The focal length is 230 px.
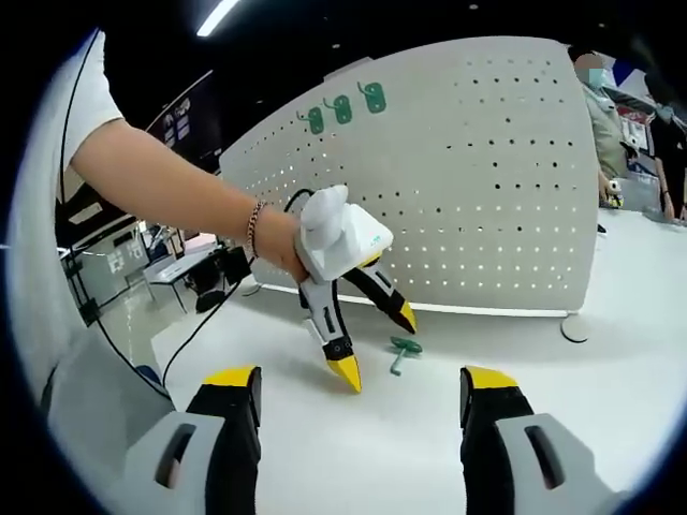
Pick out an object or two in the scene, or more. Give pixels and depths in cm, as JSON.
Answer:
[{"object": "pegboard", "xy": [472, 181], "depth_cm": 23.0}, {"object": "hook", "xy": [402, 351], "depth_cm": 25.9}]

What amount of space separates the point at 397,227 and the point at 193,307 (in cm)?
63.4

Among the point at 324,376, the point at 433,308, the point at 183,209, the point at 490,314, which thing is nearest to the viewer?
the point at 183,209

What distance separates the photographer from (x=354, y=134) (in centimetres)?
27.8

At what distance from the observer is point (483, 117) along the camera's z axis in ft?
0.614

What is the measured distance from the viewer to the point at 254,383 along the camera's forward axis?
90 millimetres

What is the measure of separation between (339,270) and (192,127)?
814mm

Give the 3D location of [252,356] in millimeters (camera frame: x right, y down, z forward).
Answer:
(-165, 150, 313)

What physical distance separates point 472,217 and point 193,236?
1004 millimetres

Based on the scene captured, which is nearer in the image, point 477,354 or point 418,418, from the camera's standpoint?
point 418,418

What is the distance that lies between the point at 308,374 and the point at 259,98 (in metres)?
3.768

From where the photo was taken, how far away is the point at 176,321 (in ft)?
1.588

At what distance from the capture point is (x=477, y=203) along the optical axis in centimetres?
23.8

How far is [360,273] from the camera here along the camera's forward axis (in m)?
0.265

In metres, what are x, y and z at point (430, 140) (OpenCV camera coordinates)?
(0.089, -0.147, 0.233)

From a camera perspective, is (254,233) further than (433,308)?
No

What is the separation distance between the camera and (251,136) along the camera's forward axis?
0.376 metres

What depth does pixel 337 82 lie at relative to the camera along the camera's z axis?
9.79 inches
